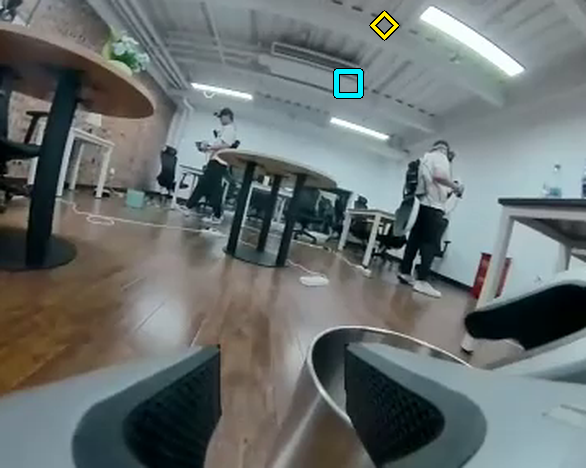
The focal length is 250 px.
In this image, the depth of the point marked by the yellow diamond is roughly 7.6 ft.
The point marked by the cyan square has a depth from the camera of 11.4 ft.
